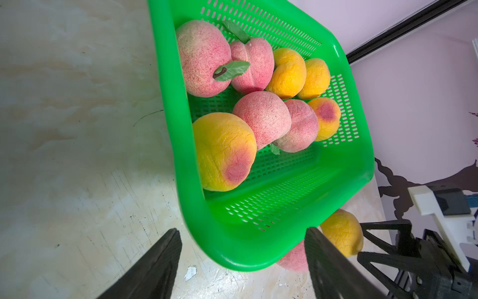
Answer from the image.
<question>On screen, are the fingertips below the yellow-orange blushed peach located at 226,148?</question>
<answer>yes</answer>
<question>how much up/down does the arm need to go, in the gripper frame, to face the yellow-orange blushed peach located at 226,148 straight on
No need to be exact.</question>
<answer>20 mm up</answer>
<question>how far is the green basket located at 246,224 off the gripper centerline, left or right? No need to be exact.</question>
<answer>6 mm to the right</answer>
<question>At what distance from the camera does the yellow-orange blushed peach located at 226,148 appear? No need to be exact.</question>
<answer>144 mm</answer>
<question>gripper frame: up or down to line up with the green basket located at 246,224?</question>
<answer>down</answer>
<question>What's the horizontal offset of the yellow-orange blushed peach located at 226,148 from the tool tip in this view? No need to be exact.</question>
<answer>12 mm to the left</answer>
